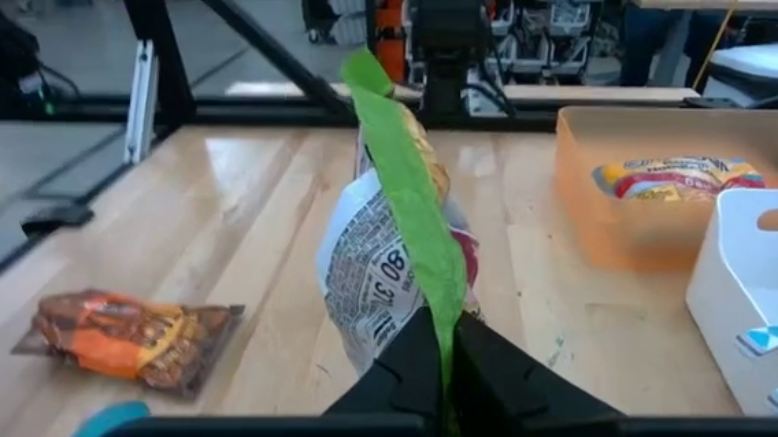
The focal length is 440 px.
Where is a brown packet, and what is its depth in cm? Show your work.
Pixel: (128, 337)
Edges: (28, 330), (219, 352)
Apparent size = √((219 − 28)² + (352 − 330)²) = 192 px
True size ≈ 12.0 cm
Distance = focal length × true size ÷ apparent size = 440 × 12.0 ÷ 192 = 27.5 cm
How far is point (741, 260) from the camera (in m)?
0.31
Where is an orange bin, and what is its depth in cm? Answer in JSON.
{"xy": [636, 233], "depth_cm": 32.9}
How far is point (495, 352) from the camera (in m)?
0.08
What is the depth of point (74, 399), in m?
0.27
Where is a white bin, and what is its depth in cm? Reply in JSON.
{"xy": [764, 269], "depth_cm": 31.5}
